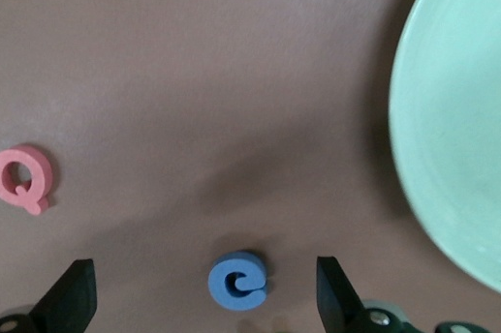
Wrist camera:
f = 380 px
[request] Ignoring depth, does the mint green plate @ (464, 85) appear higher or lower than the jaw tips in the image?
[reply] higher
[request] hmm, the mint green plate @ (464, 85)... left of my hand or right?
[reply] right
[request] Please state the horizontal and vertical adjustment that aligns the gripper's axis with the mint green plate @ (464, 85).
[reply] 12.0 centimetres to the right, 7.8 centimetres up
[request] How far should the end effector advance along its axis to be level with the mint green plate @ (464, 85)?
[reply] around 1.7 centimetres
